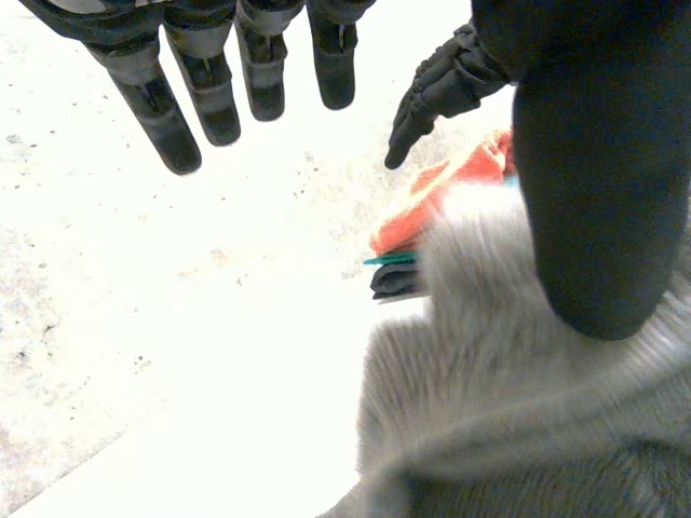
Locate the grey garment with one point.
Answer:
(507,399)

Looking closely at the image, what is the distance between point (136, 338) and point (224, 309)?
0.472ft

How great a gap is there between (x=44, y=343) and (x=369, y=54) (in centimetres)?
104.0

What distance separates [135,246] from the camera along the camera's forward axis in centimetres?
61.3

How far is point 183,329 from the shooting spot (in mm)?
638

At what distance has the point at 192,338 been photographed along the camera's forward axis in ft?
2.120

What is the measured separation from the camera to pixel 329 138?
0.976 metres

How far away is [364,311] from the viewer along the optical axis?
611 millimetres

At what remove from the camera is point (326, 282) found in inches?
34.51

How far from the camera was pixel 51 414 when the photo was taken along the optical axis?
50.0 centimetres

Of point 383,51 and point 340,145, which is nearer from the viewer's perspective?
point 340,145

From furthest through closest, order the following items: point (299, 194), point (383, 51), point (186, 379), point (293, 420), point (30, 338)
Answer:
1. point (383, 51)
2. point (299, 194)
3. point (186, 379)
4. point (30, 338)
5. point (293, 420)

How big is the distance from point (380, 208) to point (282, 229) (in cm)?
32.8

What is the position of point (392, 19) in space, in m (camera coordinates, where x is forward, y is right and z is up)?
(1.309, 0.143, 0.756)

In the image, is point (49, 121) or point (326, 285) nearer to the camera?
point (49, 121)

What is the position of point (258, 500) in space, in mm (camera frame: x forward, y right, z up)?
(283, -59, -160)

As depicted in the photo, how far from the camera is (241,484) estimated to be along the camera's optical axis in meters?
0.311

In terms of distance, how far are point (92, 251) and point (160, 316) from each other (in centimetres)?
12.7
